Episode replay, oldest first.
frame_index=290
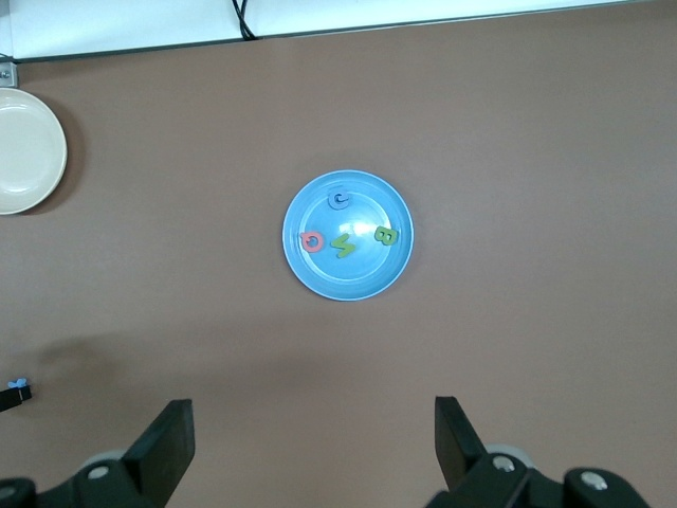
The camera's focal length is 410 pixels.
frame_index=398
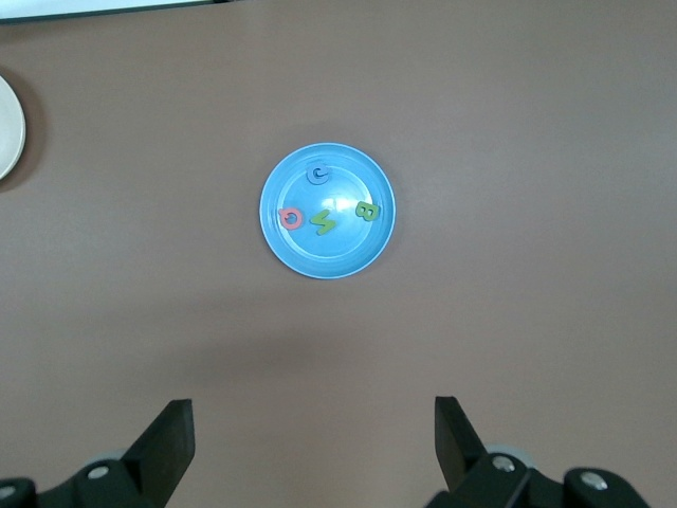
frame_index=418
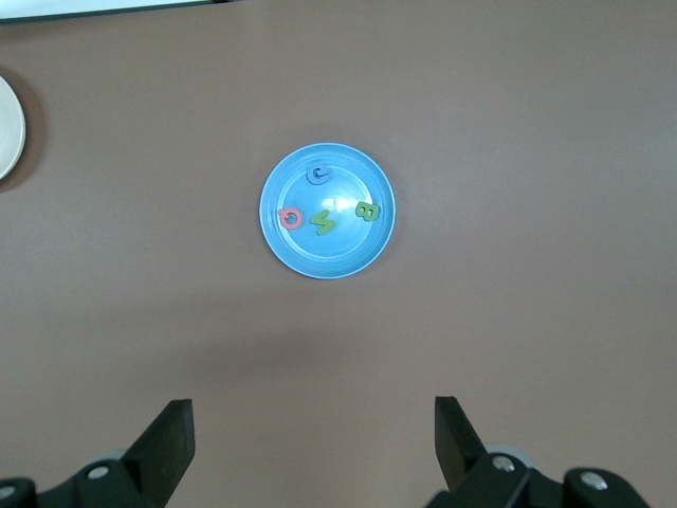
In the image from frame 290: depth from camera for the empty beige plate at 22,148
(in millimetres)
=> 661
